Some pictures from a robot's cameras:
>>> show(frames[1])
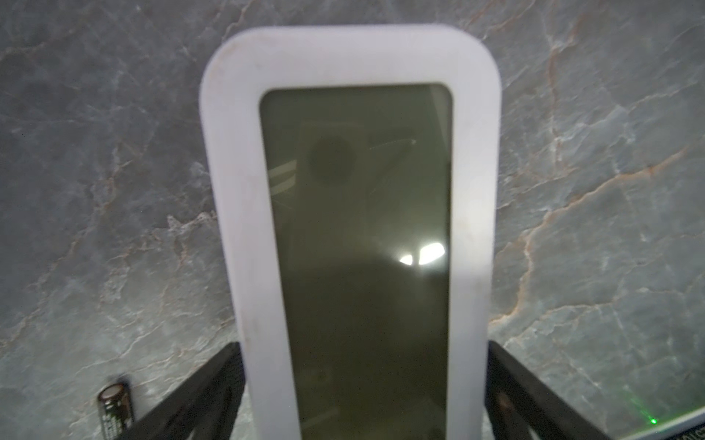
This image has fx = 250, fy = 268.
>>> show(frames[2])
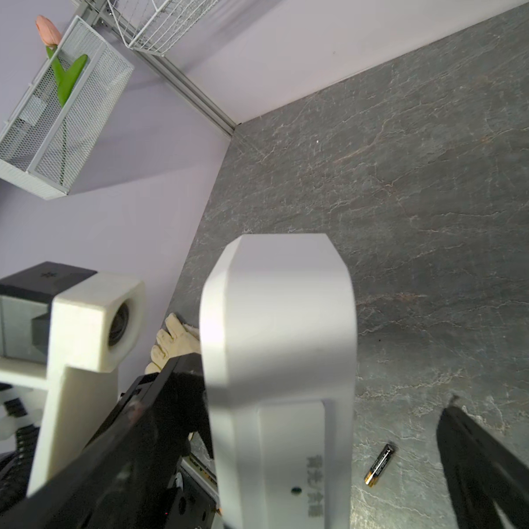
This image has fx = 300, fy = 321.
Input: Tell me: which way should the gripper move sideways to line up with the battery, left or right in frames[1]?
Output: left
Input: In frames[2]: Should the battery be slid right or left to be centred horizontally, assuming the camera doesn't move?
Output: left
